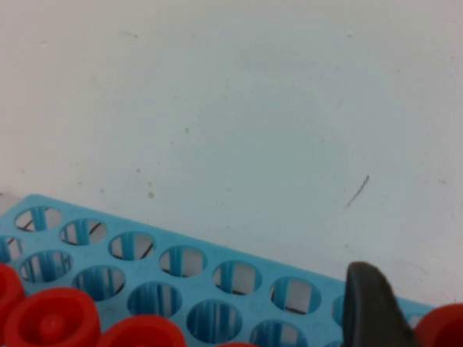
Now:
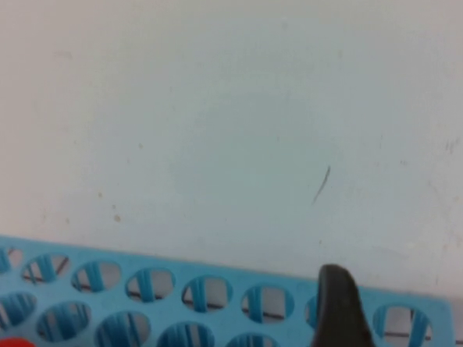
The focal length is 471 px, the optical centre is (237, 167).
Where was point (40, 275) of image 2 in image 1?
[75, 239]
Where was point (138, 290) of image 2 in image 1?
[168, 266]
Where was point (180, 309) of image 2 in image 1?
[211, 287]
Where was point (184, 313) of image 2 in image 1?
[215, 292]
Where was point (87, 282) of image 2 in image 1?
[120, 252]
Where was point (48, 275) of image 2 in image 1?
[82, 239]
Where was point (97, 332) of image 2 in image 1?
[130, 297]
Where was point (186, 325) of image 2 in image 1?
[214, 304]
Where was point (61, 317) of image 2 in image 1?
[94, 280]
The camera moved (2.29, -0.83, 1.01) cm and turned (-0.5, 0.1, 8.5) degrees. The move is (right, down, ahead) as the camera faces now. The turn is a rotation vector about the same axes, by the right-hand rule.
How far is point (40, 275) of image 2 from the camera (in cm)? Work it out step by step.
Match in image 1: (75, 239)
Lens distortion: small
Without the rotation = (75, 239) rotated by (0.5, -0.1, -8.5) degrees = (86, 258)
Parallax in x = 86 - 40 = 46 px
Pixels from centre = 86 - 237 = -151 px
Depth = (focal length * move right - pixels from centre * move ahead) / parallax = (471 * 2.29 - (-151) * 1.01) / 46 = (1078.59 - (-152.51)) / 46 = 1231.1 / 46 = 26.8 cm
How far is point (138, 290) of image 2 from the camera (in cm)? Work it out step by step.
Match in image 1: (168, 266)
Lens distortion: small
Without the rotation = (168, 266) rotated by (0.5, -0.1, -8.5) degrees = (182, 271)
Parallax in x = 182 - 138 = 44 px
Pixels from centre = 182 - 237 = -55 px
Depth = (focal length * move right - pixels from centre * move ahead) / parallax = (471 * 2.29 - (-55) * 1.01) / 44 = (1078.59 - (-55.55)) / 44 = 1134.14 / 44 = 25.8 cm
